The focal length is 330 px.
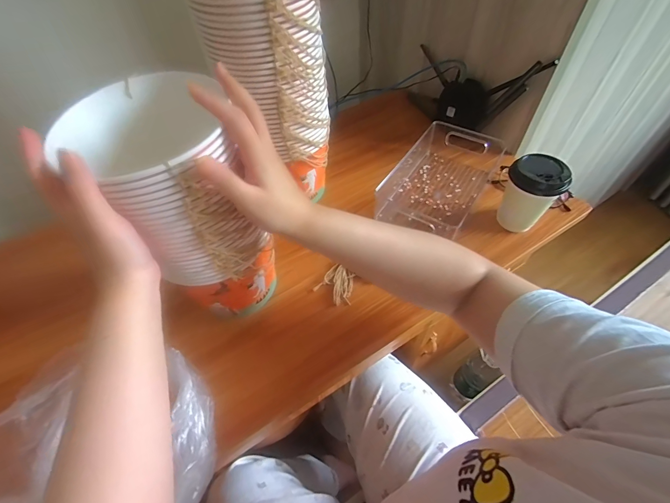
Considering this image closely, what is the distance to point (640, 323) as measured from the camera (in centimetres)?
26.7

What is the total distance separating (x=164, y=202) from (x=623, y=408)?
1.256 ft

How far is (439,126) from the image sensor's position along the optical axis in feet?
2.223

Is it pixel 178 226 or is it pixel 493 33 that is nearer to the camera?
pixel 178 226

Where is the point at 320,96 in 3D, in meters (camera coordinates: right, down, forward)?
(-0.022, -0.233, 0.488)

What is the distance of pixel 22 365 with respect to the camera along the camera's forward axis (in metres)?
0.615

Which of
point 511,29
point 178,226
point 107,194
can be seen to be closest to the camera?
point 107,194

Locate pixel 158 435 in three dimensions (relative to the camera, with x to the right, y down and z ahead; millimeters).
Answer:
(-150, 155, 281)

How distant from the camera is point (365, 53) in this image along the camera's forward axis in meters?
0.970

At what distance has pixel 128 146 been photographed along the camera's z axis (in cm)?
34.8

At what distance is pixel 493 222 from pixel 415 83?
1.464ft

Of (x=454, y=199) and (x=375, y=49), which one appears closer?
(x=454, y=199)

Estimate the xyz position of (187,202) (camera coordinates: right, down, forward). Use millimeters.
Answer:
(-133, -44, 296)

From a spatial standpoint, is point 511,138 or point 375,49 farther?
point 375,49

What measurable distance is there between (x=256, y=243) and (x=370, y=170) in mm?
516

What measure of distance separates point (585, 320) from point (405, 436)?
0.402 metres

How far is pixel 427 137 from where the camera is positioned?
2.315ft

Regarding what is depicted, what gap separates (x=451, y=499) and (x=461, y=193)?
498 millimetres

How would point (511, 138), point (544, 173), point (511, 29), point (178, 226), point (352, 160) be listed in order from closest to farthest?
point (178, 226) < point (544, 173) < point (511, 29) < point (511, 138) < point (352, 160)

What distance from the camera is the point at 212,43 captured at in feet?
1.342

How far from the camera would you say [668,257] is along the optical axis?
3.066 ft

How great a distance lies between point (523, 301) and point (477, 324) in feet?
0.252

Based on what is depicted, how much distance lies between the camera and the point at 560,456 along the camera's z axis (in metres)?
0.247
